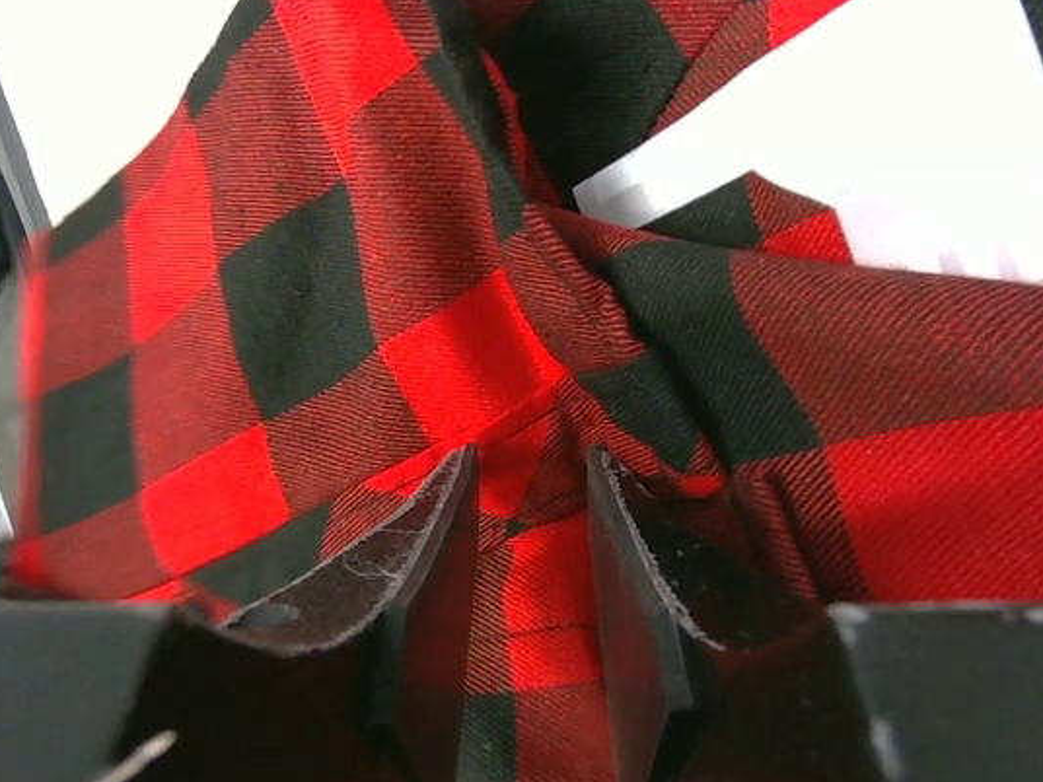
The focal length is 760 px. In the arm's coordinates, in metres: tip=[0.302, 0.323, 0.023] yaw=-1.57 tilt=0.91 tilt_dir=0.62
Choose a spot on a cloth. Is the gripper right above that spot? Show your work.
Cloth: at (341, 279)
Where the gripper would land: (533, 473)
Gap right in the image ≈ -0.043 m
Gap up in the image ≈ 0.037 m
Image right, in the arm's axes = (cos(yaw), sin(yaw)) = (cos(-1.57), sin(-1.57)) = (0.001, -1.000)
Image up, in the arm's axes = (-sin(yaw), cos(yaw)) = (1.000, 0.001)
Move = gap right × image right + gap up × image up = -0.043 × (0.001, -1.000) + 0.037 × (1.000, 0.001) = (0.037, 0.043) m
Target = tip + move = (0.302, 0.323) + (0.037, 0.043) = (0.339, 0.366) m
Length of the move = √(0.037² + 0.043²) = 0.057 m
Lined up (within 0.02 m)? 0.057 ≥ 0.02, so no
